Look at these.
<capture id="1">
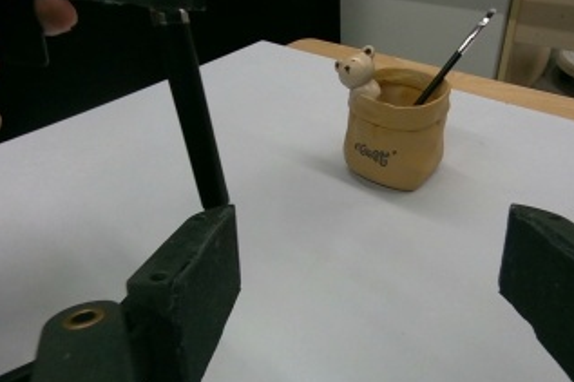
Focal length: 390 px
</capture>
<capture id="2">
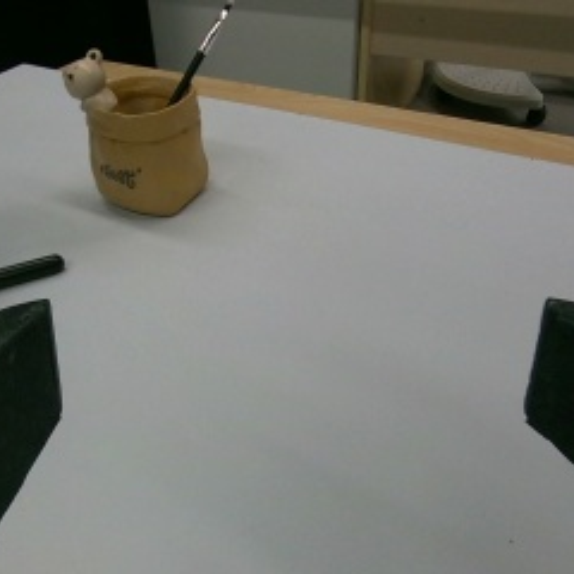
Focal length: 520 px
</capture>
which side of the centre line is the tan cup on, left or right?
left
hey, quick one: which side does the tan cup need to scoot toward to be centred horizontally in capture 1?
left
